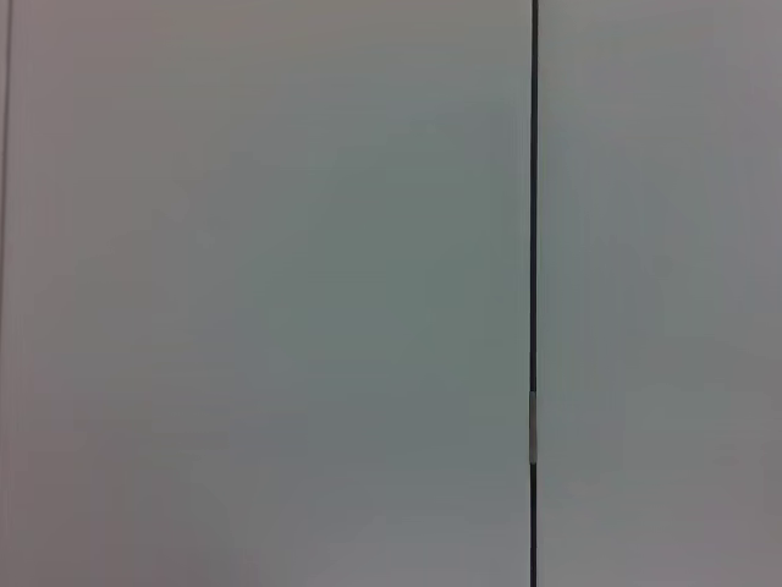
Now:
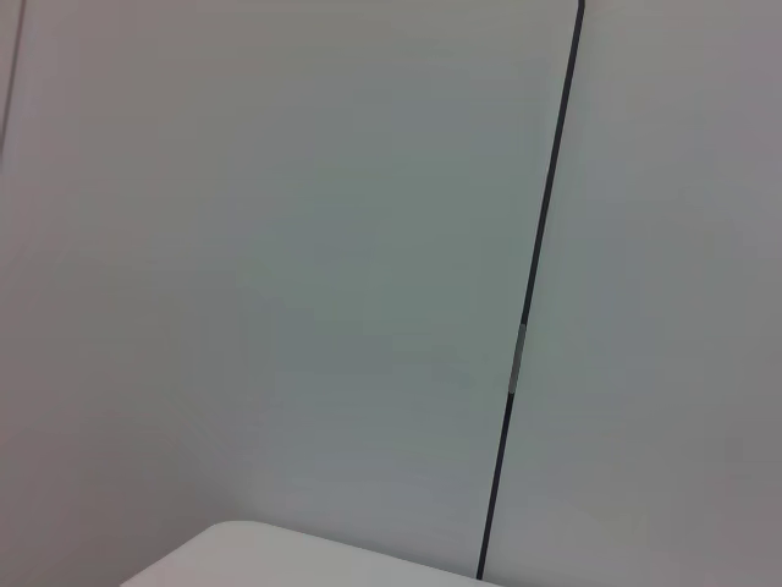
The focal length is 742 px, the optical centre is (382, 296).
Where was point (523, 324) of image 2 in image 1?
[533, 391]
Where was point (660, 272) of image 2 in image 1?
[658, 319]
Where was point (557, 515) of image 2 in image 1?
[602, 579]
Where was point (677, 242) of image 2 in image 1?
[669, 288]
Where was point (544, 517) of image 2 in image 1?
[589, 584]
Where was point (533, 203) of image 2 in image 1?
[521, 271]
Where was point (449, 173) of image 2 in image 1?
[434, 255]
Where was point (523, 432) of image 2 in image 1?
[552, 499]
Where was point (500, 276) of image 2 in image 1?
[501, 347]
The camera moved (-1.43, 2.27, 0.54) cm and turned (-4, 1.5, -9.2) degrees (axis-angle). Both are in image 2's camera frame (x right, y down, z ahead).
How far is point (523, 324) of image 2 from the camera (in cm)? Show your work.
Same point in image 1: (533, 391)
Lens distortion: small
Without the rotation = (533, 391) rotated by (4, -1.5, 9.2) degrees = (499, 360)
Disparity in y = 360 - 324 = 36 px
Pixels from centre = 360 - 296 = 64 px
Depth = (focal length · move down - pixels from centre · move ahead) / disparity = (742 · 2.27 - 64 · 0.54) / 36 = (1684.34 - 34.56) / 36 = 1649.78 / 36 = 45.8 cm
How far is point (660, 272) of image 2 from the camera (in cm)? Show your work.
Same point in image 1: (658, 319)
Lens distortion: small
Without the rotation = (658, 319) rotated by (4, -1.5, 9.2) degrees = (633, 309)
Disparity in y = 309 - 272 = 37 px
Pixels from centre = 309 - 296 = 13 px
Depth = (focal length · move down - pixels from centre · move ahead) / disparity = (742 · 2.27 - 13 · 0.54) / 37 = (1684.34 - 7.02) / 37 = 1677.32 / 37 = 45.3 cm
